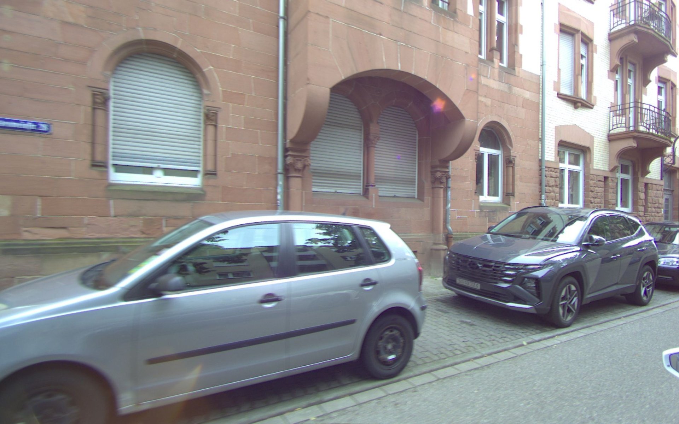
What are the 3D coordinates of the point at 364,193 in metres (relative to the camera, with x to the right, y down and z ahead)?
(0.47, -0.42, 7.35)

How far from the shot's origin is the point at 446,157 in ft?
26.8

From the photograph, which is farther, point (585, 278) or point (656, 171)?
point (656, 171)

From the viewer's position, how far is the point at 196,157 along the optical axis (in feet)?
19.1

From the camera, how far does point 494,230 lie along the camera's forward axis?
6077 millimetres

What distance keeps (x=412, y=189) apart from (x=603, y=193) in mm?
9058

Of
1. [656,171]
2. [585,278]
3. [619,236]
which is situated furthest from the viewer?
[656,171]

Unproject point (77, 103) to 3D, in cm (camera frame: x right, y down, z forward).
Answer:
(-363, -147, 478)

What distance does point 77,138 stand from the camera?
479 centimetres

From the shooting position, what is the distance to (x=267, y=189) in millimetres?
6194

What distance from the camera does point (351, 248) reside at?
3.53m

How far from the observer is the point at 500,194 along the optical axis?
994cm

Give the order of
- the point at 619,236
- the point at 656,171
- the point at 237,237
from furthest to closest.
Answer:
the point at 656,171
the point at 619,236
the point at 237,237

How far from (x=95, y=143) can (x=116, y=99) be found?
0.75 meters

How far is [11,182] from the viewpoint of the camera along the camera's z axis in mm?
4489

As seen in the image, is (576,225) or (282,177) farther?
(282,177)

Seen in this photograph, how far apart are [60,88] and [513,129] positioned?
33.2 feet

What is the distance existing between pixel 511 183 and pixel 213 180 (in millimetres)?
8068

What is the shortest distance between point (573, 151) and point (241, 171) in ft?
39.2

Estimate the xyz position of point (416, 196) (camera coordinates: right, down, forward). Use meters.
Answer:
(1.74, -0.40, 8.09)

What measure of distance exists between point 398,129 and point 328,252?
4987mm

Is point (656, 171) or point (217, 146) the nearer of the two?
point (217, 146)

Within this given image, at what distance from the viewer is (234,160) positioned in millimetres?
5985
